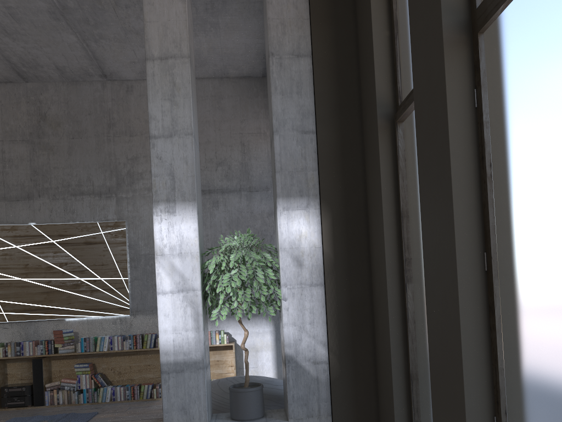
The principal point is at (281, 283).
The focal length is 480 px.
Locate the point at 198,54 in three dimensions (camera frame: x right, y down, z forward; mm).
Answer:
(-1209, -3378, 7093)

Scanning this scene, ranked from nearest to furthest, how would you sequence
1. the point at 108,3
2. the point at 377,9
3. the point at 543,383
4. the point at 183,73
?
the point at 543,383
the point at 377,9
the point at 183,73
the point at 108,3

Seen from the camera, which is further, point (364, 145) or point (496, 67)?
point (364, 145)

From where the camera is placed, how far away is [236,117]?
26.0ft

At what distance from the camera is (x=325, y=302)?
451cm

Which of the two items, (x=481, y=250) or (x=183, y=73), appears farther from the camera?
(x=183, y=73)

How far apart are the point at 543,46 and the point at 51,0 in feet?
18.7

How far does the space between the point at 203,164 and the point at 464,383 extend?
20.3 ft

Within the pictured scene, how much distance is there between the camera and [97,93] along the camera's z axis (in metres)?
7.77

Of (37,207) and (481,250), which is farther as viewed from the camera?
(37,207)

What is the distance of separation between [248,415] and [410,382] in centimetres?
155

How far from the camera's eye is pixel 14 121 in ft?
25.2

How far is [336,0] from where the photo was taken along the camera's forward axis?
4.57 m

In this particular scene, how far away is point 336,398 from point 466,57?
3.00m

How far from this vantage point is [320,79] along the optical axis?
14.9 feet

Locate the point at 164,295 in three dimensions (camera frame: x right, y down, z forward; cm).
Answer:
(-106, 11, 442)

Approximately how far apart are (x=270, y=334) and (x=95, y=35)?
4968 millimetres

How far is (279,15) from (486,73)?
103 inches

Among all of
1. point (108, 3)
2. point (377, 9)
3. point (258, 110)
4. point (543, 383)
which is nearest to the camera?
point (543, 383)

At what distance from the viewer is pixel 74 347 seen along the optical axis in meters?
7.43

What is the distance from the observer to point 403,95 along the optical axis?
398 cm

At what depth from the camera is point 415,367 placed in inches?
156

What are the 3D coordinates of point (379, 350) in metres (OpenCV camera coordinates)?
(0.90, 0.61, 4.38)
